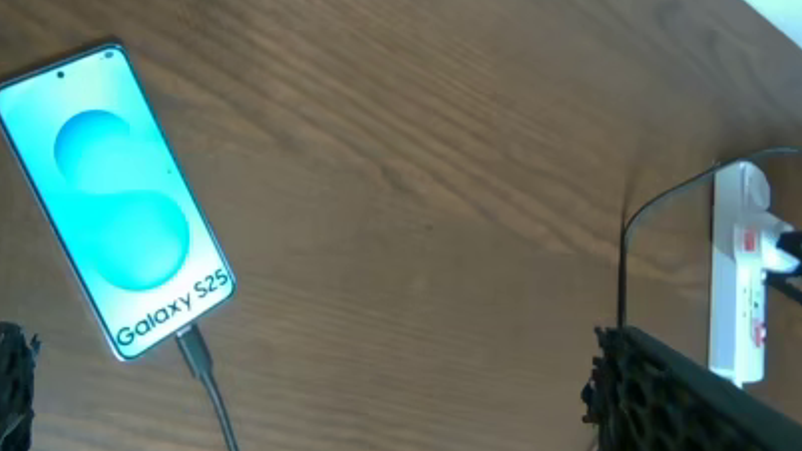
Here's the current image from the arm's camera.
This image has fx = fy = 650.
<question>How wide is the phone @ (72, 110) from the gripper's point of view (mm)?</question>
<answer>65 mm wide.</answer>
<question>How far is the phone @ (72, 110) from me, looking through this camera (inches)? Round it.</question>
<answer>12 in or so.</answer>
